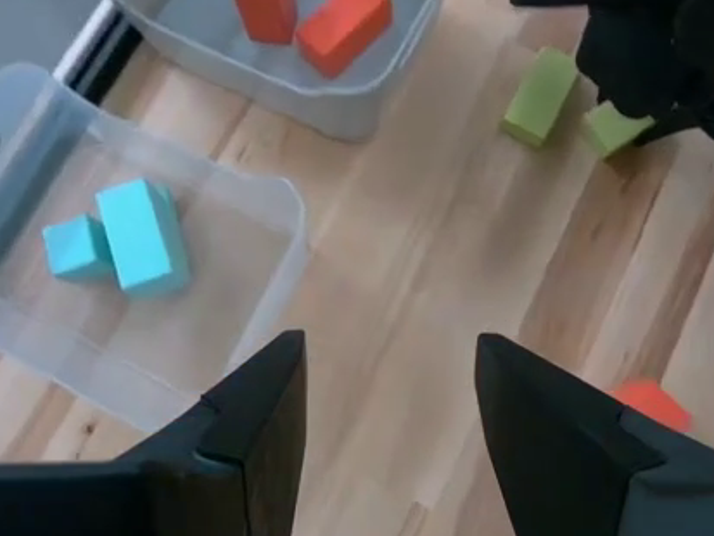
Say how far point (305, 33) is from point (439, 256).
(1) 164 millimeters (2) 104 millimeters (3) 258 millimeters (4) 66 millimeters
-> 1
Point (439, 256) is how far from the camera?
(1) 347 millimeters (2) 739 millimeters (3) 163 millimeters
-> 1
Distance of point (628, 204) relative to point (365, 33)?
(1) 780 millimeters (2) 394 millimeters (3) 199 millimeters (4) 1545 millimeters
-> 3
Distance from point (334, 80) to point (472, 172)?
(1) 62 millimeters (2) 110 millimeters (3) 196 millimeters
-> 2
